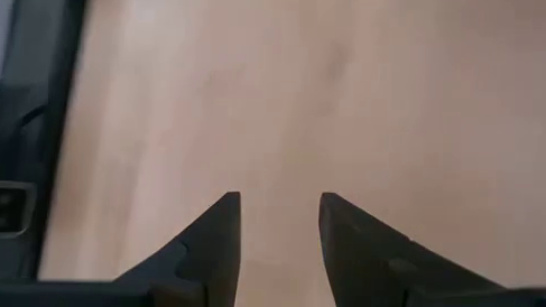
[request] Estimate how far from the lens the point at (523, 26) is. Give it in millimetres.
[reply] It's roughly 188 millimetres from the lens.
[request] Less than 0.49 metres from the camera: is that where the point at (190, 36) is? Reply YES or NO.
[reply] YES
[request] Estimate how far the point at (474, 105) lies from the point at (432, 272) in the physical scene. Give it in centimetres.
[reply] Roughly 15.5 centimetres in a straight line.
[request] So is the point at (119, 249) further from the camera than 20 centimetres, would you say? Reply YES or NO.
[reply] YES
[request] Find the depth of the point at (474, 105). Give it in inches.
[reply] It's 7.6 inches away.
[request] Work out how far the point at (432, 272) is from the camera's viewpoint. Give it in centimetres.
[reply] That's 6.4 centimetres.
